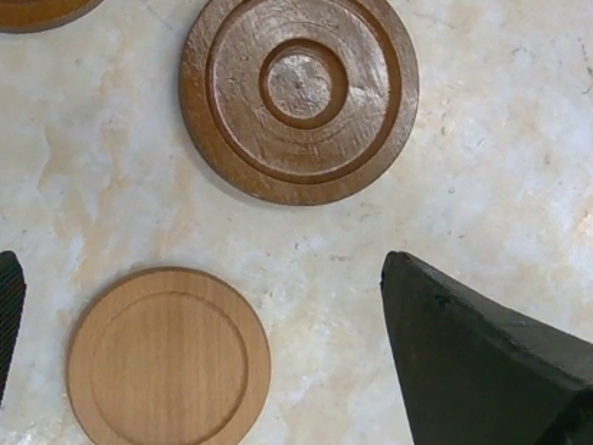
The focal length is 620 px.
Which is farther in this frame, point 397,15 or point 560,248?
point 560,248

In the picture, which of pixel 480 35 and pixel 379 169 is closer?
pixel 379 169

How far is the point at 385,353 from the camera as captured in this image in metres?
0.306

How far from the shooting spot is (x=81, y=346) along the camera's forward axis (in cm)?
25.9

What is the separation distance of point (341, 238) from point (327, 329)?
43 millimetres

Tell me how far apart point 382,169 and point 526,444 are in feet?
0.673

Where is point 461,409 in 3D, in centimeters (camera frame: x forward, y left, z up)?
(11.3, -2.7, -3.2)

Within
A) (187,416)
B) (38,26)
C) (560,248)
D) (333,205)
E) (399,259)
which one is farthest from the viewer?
(560,248)

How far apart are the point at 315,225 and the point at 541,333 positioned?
19.3cm

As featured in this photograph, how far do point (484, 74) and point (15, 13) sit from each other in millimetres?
219

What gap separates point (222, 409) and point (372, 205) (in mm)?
116

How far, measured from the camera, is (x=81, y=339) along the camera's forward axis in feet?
0.849

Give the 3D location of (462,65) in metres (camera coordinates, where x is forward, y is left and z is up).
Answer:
(0.310, -0.079, 0.076)

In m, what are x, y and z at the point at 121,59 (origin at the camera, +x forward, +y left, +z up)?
(0.264, 0.077, 0.072)

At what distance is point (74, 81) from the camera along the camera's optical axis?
0.259 metres

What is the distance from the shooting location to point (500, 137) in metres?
0.318

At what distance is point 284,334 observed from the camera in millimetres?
292

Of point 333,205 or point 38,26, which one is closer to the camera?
point 38,26

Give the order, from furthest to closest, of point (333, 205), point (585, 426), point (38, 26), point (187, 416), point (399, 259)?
point (333, 205) > point (187, 416) > point (38, 26) > point (399, 259) > point (585, 426)

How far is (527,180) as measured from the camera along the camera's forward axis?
32.3 cm

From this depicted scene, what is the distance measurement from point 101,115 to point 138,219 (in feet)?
0.160

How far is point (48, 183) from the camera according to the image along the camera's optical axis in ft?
0.846

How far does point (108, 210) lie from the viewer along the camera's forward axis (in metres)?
0.266
